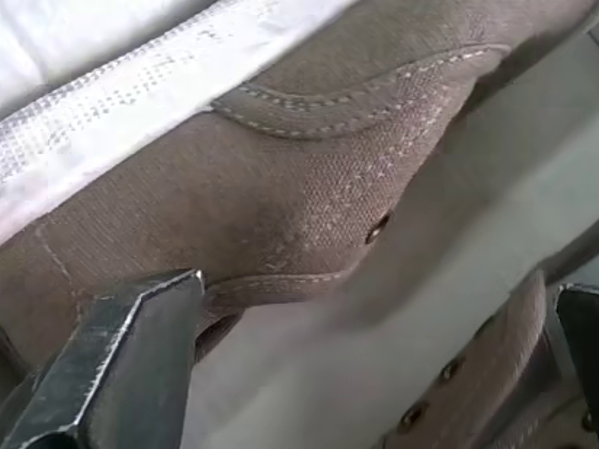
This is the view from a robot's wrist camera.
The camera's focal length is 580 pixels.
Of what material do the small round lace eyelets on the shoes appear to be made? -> Metal
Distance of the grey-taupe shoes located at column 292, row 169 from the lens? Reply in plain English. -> It's roughly 113 millimeters from the lens.
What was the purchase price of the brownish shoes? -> Cannot be determined from the photo
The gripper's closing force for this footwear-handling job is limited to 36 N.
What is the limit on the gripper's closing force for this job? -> The gripper's closing force is limited to 36 N.
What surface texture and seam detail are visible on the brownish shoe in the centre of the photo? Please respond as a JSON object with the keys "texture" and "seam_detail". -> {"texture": "woven", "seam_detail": "lines of light-coloured stitching"}
